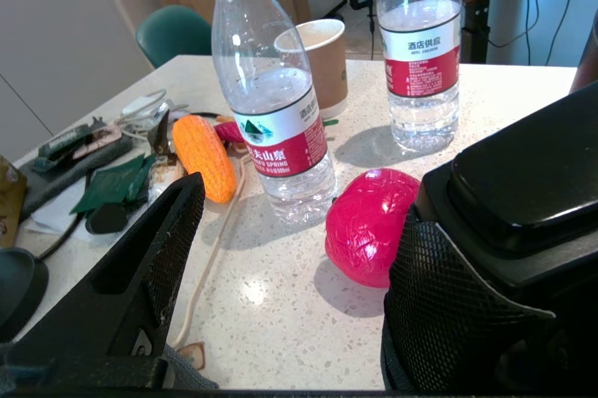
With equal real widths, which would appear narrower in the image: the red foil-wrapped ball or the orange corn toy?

The orange corn toy.

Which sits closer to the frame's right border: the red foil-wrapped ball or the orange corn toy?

The red foil-wrapped ball.

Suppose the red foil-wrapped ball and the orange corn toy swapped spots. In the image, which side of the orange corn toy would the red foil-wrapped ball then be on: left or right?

Left.

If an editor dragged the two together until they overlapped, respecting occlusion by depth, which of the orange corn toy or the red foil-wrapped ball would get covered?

The orange corn toy.

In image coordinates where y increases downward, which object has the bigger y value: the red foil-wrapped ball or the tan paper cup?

The red foil-wrapped ball.

